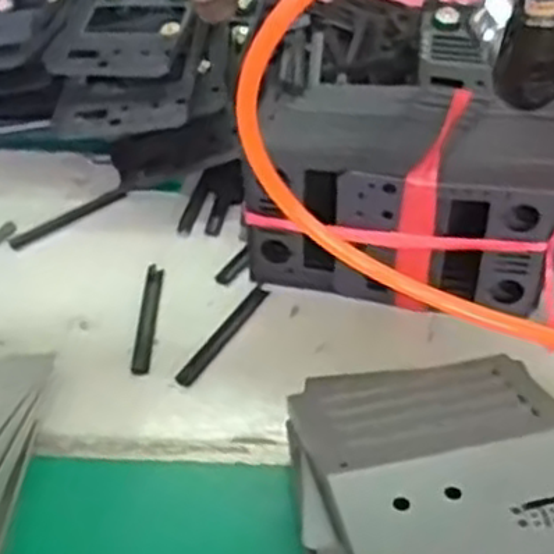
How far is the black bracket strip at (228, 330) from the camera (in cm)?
84.5
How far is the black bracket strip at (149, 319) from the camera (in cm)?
86.1
